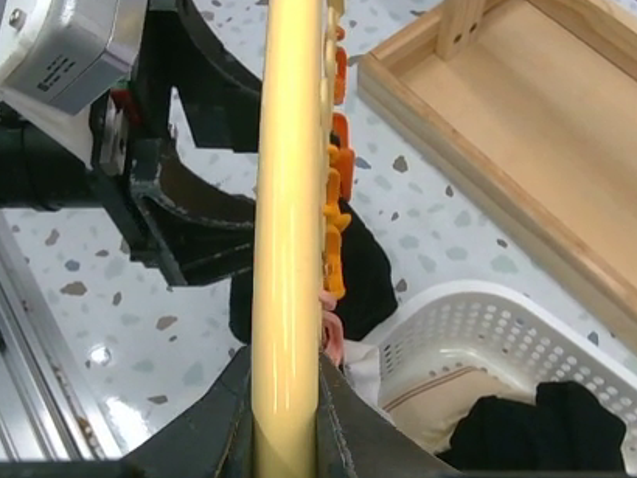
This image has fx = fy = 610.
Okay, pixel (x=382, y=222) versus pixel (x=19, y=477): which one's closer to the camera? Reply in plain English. Looking at pixel (x=382, y=222) and pixel (x=19, y=477), the camera sits closer to pixel (x=19, y=477).
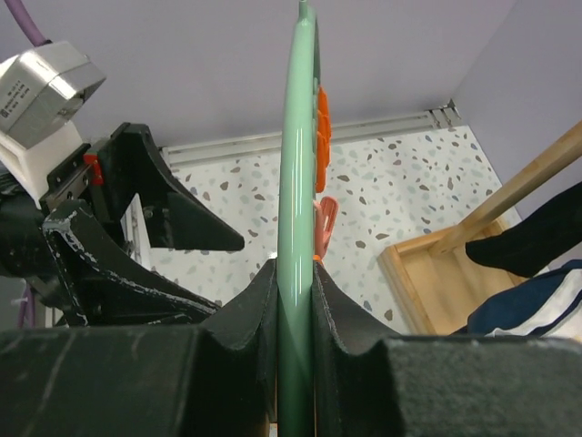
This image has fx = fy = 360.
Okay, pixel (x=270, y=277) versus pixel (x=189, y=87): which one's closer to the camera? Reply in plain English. Looking at pixel (x=270, y=277) and pixel (x=189, y=87), the camera sits closer to pixel (x=270, y=277).
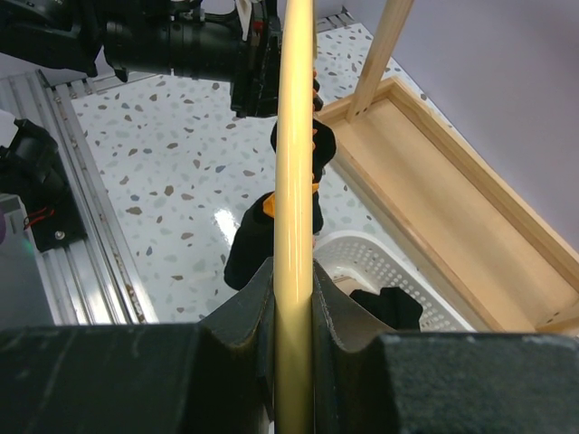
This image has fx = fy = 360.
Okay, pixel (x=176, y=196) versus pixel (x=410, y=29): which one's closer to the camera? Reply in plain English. Looking at pixel (x=176, y=196) and pixel (x=410, y=29), the camera sits closer to pixel (x=176, y=196).
